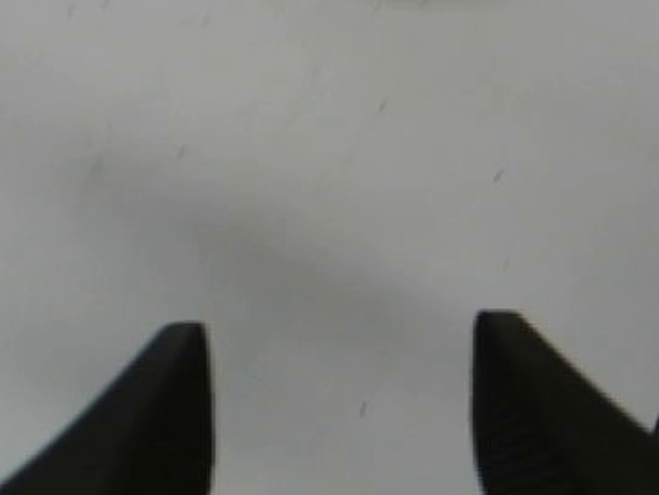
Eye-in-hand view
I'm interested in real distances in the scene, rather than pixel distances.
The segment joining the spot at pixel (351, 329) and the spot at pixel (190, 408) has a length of 225mm.
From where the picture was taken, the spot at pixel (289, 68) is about 358mm away.
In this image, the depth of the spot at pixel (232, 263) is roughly 336mm.
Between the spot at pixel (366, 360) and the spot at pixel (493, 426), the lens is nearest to the spot at pixel (493, 426).
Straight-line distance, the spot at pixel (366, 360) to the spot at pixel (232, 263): 61mm.
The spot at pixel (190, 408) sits 109mm from the camera.
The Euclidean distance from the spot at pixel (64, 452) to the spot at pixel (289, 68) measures 285mm.
